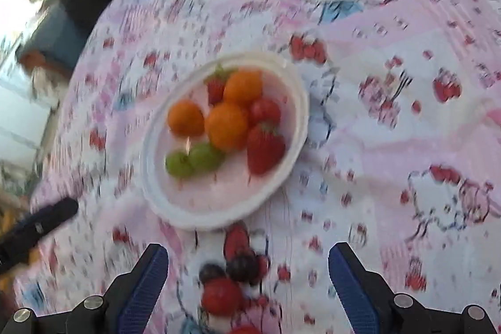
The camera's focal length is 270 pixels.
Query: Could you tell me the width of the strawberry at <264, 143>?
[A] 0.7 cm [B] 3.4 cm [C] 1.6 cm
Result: [B] 3.4 cm
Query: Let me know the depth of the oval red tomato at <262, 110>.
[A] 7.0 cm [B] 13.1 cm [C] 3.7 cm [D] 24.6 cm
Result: [D] 24.6 cm
